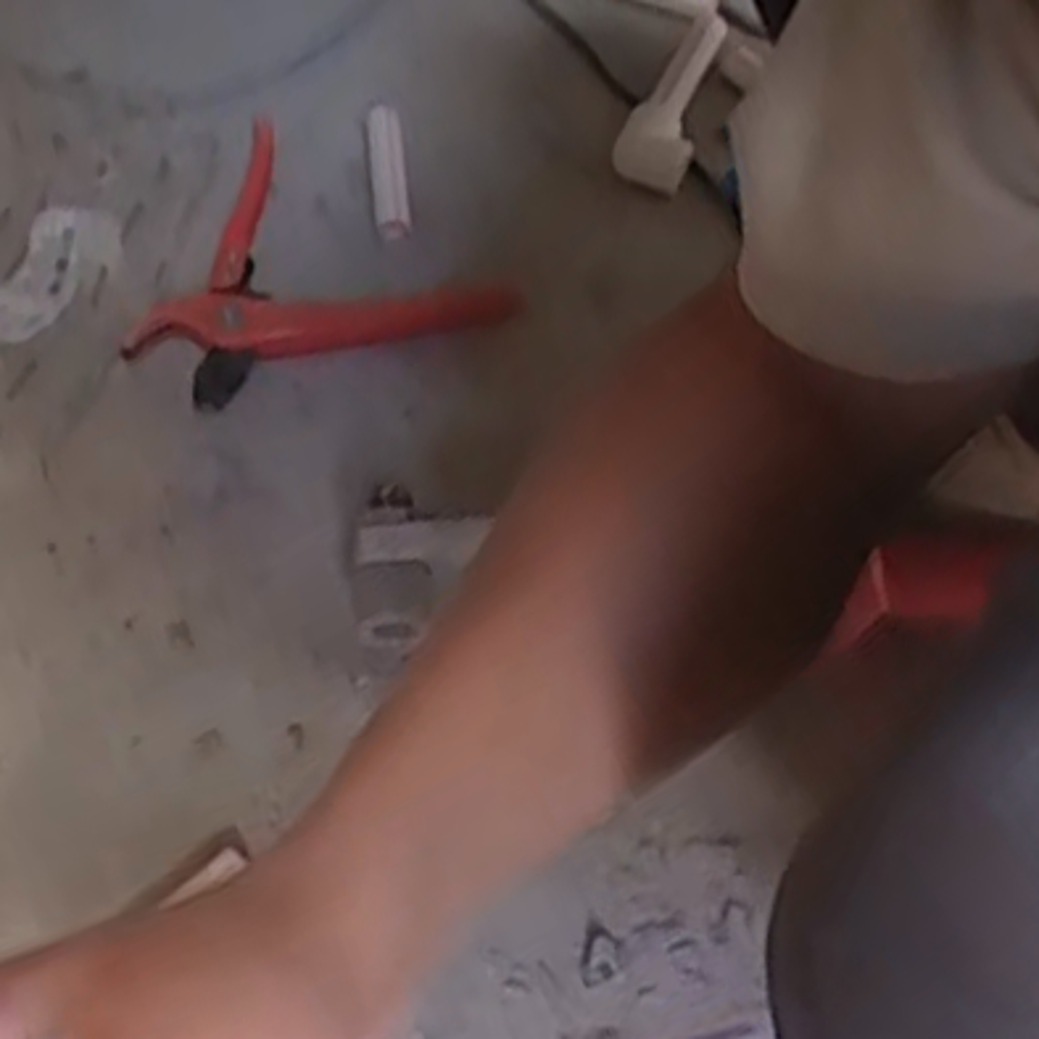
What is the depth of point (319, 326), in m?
0.851
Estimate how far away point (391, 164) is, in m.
0.882
